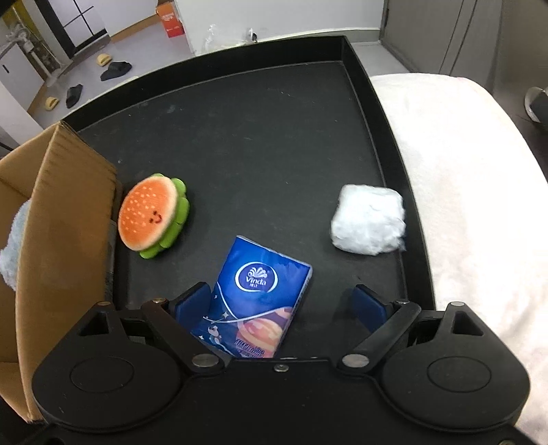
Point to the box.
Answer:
[61, 205]

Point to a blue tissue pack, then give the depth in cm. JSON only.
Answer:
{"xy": [263, 291], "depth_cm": 14.0}

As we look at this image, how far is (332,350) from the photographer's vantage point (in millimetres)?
146

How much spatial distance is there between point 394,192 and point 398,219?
1.9 centimetres

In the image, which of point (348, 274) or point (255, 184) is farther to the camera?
point (255, 184)

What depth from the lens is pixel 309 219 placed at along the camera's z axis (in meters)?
0.178

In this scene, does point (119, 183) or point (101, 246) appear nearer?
point (101, 246)

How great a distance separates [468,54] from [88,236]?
3.503ft

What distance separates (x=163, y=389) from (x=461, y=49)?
3.511 feet

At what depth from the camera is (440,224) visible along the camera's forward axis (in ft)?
0.511

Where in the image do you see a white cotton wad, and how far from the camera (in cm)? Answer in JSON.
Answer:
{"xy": [368, 219], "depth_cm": 14.6}

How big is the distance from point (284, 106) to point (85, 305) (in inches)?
9.02

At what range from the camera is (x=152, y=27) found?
4.426 feet

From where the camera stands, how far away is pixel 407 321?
0.073m

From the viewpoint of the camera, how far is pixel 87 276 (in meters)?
0.139

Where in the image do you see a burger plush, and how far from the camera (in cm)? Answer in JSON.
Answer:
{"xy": [154, 215], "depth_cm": 16.0}

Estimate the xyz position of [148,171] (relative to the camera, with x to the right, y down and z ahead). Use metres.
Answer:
(-0.122, -0.050, 0.208)

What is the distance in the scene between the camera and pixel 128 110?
0.805 feet

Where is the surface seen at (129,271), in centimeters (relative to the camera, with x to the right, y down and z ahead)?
(-12.2, 3.6, 17.7)

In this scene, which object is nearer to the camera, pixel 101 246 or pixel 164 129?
pixel 101 246

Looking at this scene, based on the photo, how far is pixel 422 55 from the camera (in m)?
0.784

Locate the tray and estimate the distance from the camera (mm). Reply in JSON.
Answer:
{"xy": [376, 119], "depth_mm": 179}
